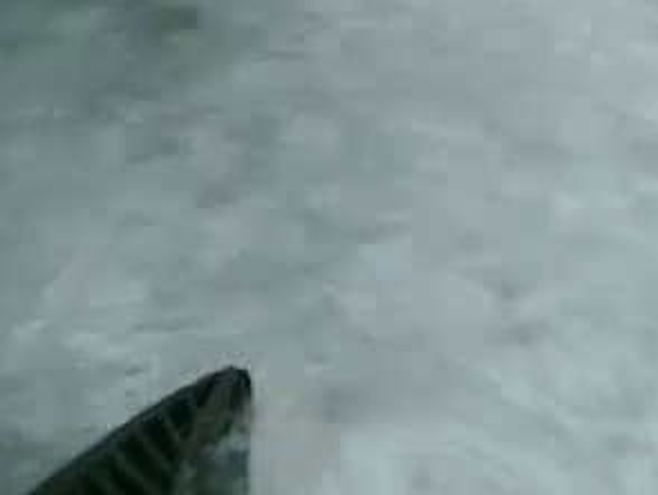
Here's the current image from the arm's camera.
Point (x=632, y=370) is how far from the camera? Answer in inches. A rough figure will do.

About 11 in

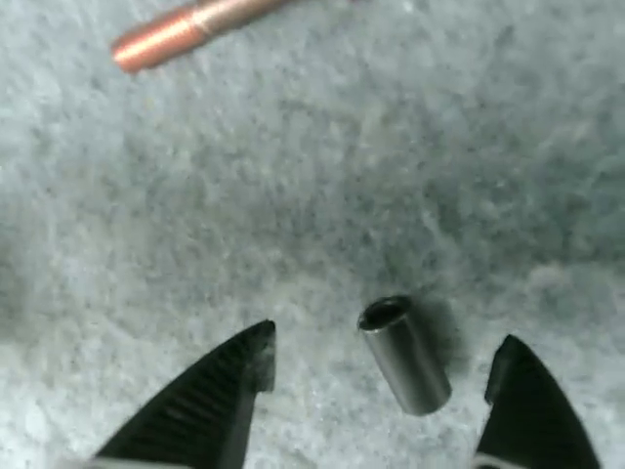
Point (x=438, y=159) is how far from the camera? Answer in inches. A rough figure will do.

About 4 in

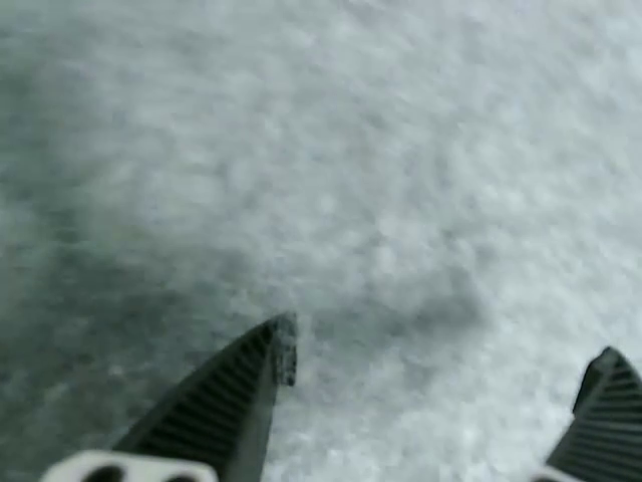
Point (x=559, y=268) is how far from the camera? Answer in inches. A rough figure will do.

About 6 in

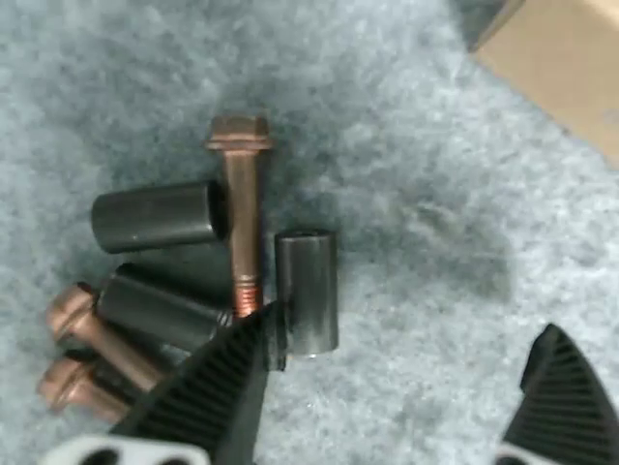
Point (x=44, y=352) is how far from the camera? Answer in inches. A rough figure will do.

About 6 in

